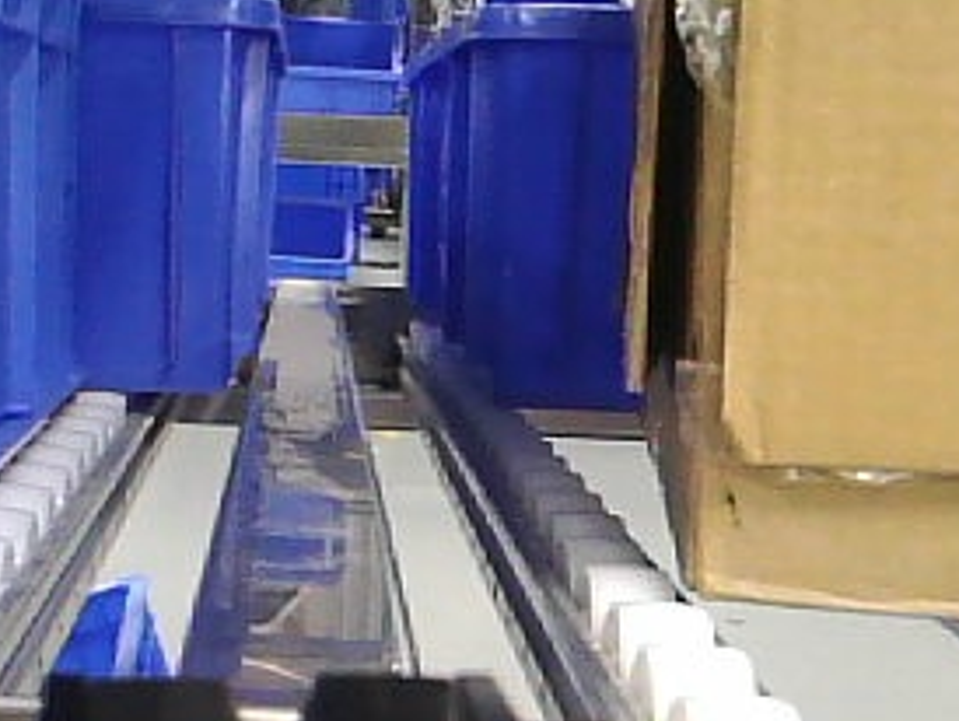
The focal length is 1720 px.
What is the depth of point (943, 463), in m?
0.41
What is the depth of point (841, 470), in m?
0.41
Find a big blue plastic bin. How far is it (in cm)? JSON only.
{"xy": [523, 99], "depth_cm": 73.1}
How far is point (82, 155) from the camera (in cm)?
72.5
